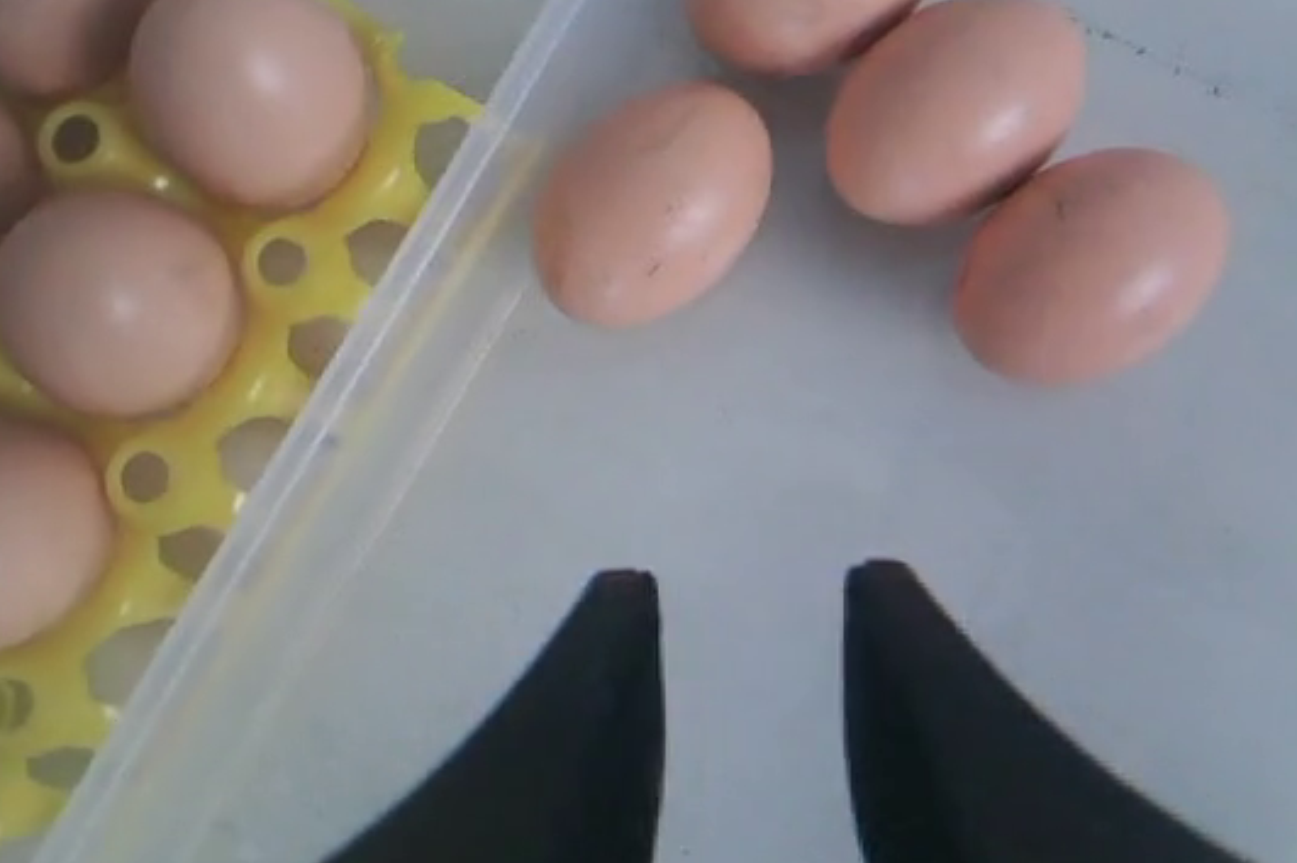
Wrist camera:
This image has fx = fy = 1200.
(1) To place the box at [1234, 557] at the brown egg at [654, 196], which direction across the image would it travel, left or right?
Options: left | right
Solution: left
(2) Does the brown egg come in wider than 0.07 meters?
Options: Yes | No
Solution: No
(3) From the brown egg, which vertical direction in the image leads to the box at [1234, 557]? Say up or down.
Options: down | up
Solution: down
